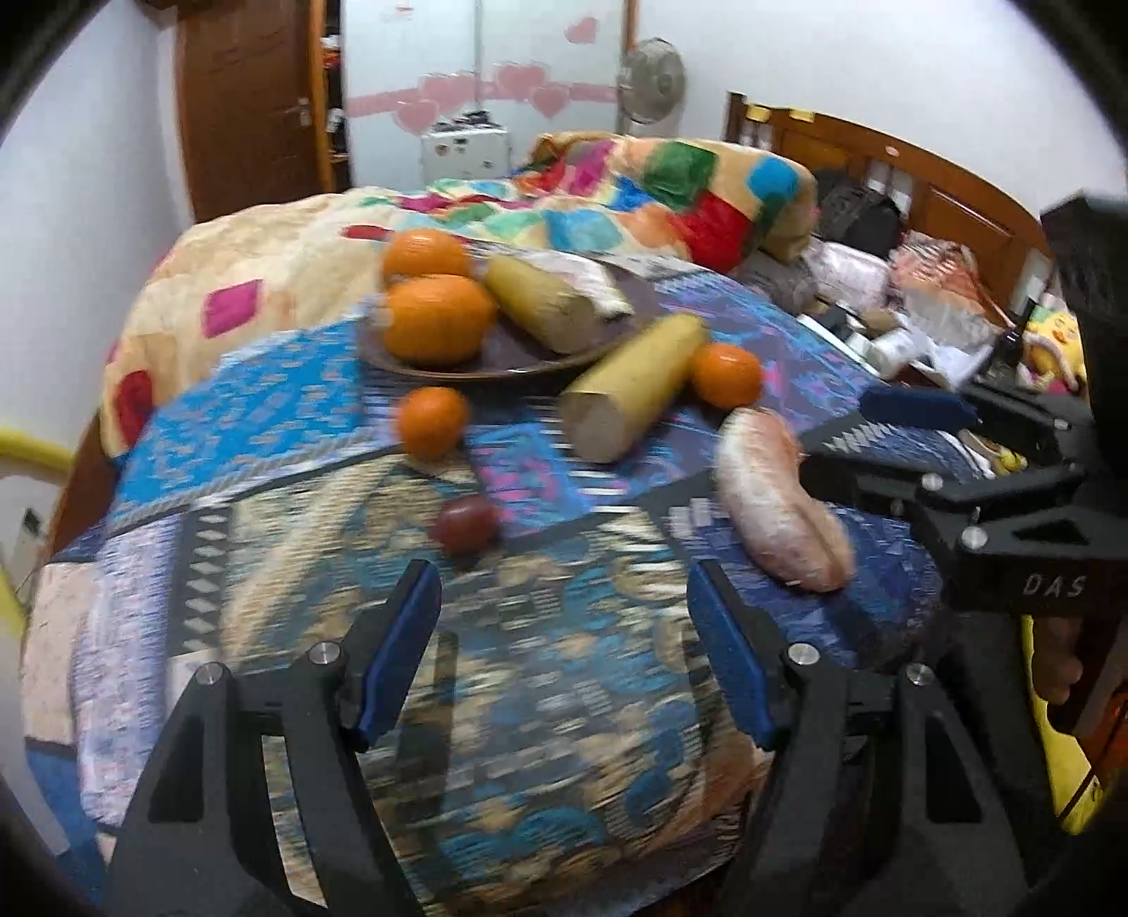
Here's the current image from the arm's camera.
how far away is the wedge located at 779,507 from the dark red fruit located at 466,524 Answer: about 10.6 centimeters
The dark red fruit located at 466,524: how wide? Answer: about 2.4 centimeters
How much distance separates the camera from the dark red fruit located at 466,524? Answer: about 14.3 centimeters
